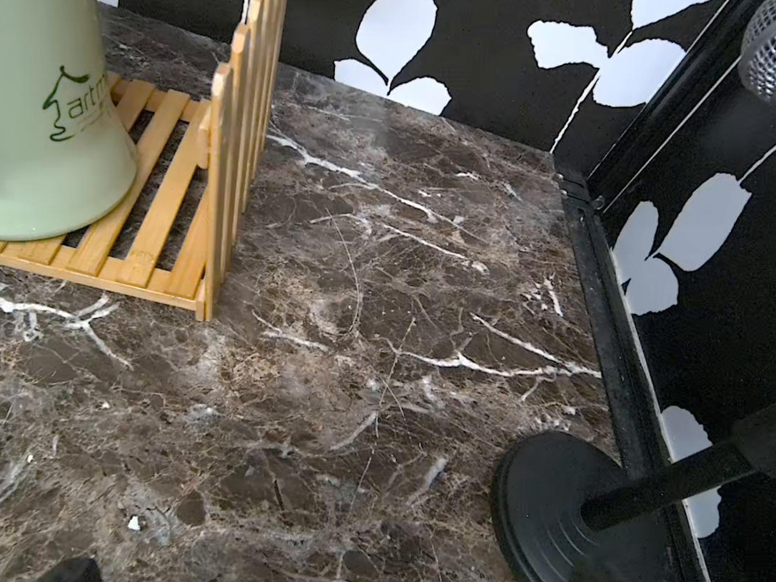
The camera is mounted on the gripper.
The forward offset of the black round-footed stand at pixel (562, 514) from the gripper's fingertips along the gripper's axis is 6in.
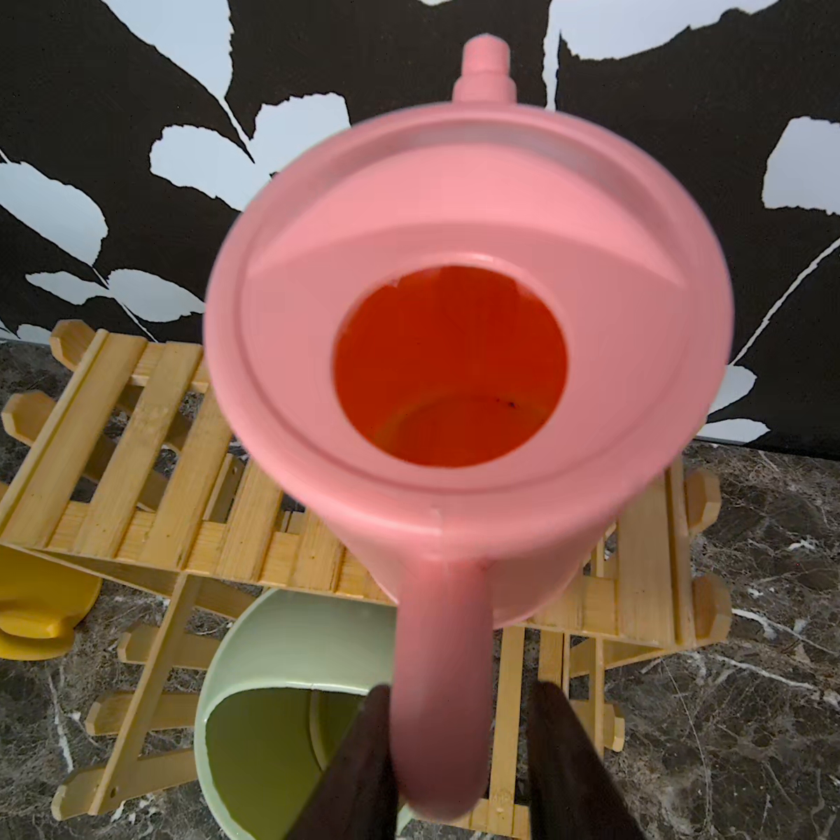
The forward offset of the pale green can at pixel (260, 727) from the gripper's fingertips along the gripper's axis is 3in.
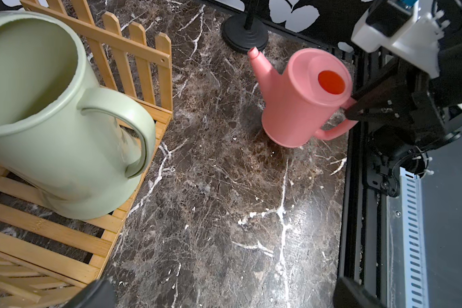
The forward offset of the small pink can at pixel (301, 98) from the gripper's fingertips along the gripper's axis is 9in.
